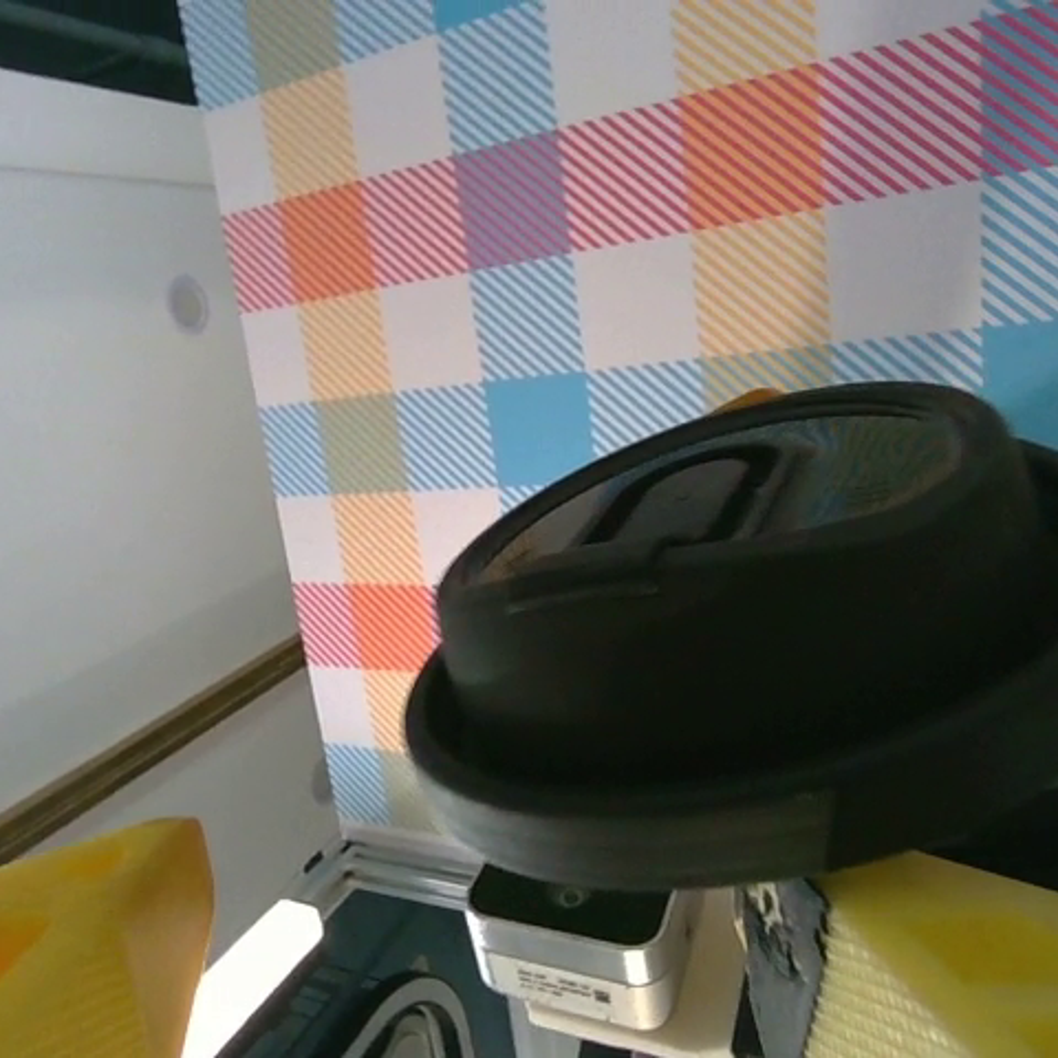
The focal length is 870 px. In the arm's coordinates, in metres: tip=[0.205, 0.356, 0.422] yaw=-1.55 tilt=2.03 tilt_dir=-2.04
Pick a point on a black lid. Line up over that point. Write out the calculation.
Black lid: at (759, 607)
Going straight down, the gripper lands at: (484, 861)
Offset right in the image ≈ -0.003 m
Offset up in the image ≈ -0.029 m, ignoring height (the point only appears above the landing spot because of the viewpoint)
Image right, in the arm's axes = (cos(yaw), sin(yaw)) = (cos(-1.55), sin(-1.55)) = (0.021, -1.000)
Image up, in the arm's axes = (-sin(yaw), cos(yaw)) = (1.000, 0.021)
Move = offset right × image right + offset up × image up = -0.003 × (0.021, -1.000) + (-0.029) × (1.000, 0.021) = (-0.029, 0.002) m
Target = tip + move = (0.205, 0.356) + (-0.029, 0.002) = (0.176, 0.358) m
Distance to move = √((-0.029)² + 0.002²) = 0.029 m
Lined up already (within 0.02 m)? 0.029 ≥ 0.02, so no
